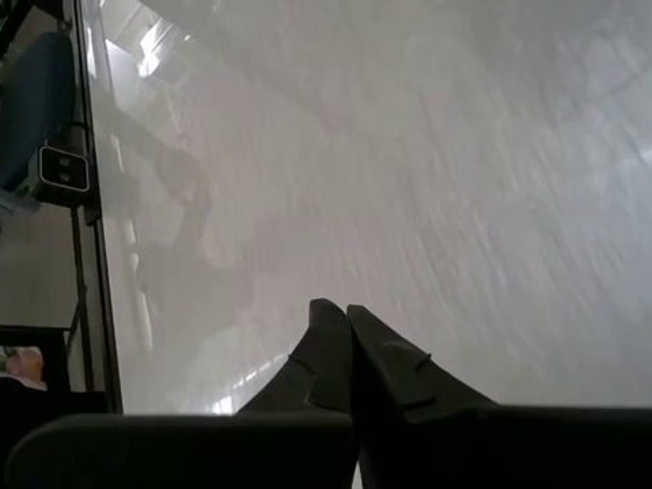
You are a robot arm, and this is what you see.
(1) From the camera, how far is the surface at (121, 35), in mm? Tell me briefly.
Solution: Around 454mm.
(2) At what distance from the camera does the surface at (19, 241) appear, in mm? Tell me briefly.
Solution: Close to 2570mm.
(3) Check: the surface at (489, 249) nearer than 300mm to camera?
Solution: yes
(4) Compare the depth of the surface at (287, 122) and the surface at (12, 250). Which is farther? Answer in a sentence.
Solution: My answer is the surface at (12, 250).
(5) Tell me the distance from the viewpoint to the surface at (309, 220). [mm] Tell me briefly.
Solution: Roughly 269mm from the viewpoint.
(6) Range to the surface at (336, 75), in mm? Tell me briefly.
Solution: Roughly 275mm from the viewpoint.
